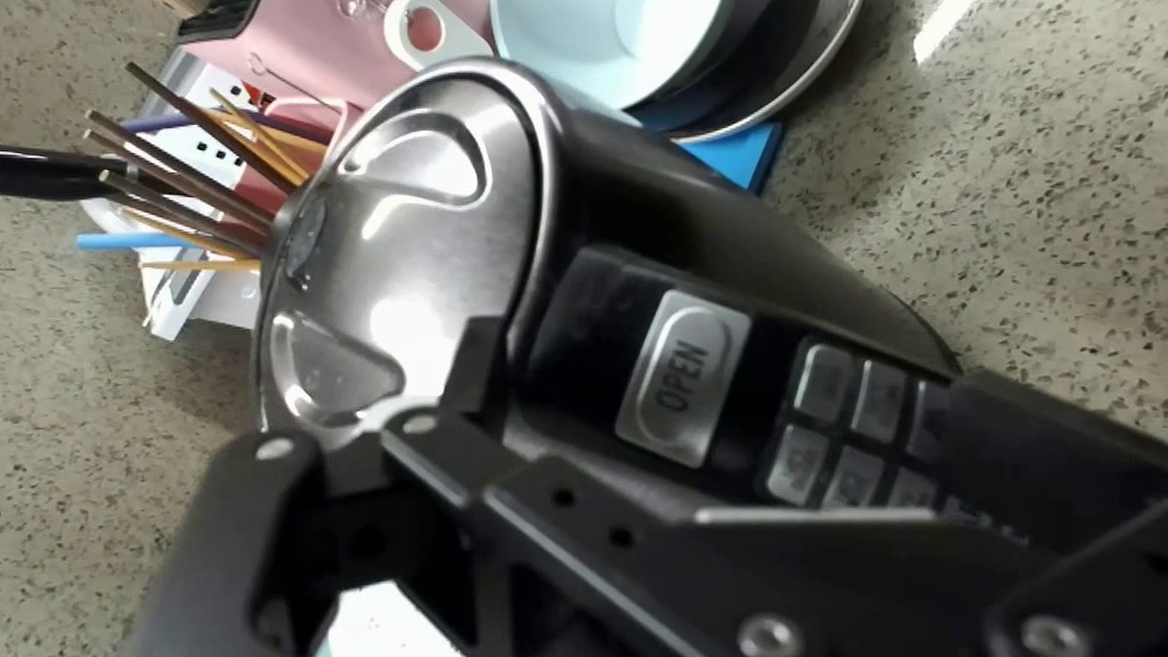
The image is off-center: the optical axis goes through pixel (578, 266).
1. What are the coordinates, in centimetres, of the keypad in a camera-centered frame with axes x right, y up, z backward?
(4.5, -2.1, -14.7)
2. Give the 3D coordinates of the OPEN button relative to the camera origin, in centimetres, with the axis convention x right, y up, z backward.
(2.0, -2.2, -14.9)
